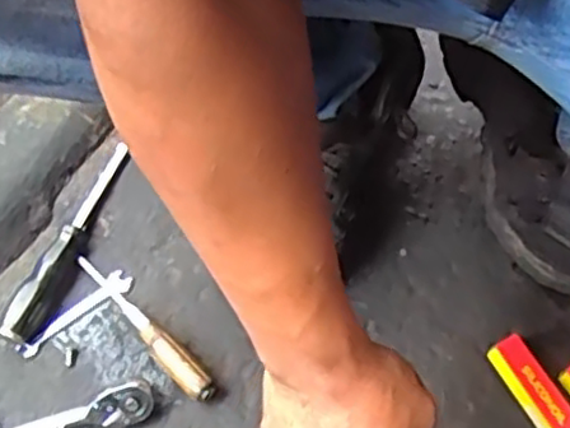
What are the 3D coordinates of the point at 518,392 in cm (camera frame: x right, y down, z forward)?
(19.0, 14.6, 65.9)

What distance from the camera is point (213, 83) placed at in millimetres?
315

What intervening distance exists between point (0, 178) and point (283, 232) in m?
0.436

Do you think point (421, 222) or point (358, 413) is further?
point (421, 222)

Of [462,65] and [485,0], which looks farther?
[462,65]

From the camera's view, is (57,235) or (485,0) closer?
(485,0)

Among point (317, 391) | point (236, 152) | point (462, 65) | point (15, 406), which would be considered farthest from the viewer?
point (462, 65)

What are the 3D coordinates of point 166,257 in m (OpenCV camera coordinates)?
(-0.108, 0.040, 0.731)

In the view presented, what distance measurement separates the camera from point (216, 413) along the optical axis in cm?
66.7

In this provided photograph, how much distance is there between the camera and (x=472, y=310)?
2.340ft

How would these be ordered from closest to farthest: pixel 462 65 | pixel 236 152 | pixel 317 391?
1. pixel 236 152
2. pixel 317 391
3. pixel 462 65

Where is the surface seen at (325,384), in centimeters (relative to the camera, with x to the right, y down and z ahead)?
(2.1, 8.9, 42.1)

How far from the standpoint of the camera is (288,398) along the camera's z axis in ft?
1.474

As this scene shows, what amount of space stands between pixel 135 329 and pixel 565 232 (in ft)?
1.206

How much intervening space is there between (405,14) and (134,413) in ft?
1.280

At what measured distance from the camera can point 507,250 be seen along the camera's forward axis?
0.737m

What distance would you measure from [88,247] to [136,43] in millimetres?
451

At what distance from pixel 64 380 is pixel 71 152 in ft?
0.695

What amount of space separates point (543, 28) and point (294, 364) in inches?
8.31

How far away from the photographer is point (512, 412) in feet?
2.193

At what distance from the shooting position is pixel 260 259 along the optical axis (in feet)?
1.227

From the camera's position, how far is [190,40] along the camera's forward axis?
30.3 centimetres

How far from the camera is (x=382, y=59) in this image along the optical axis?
608 mm
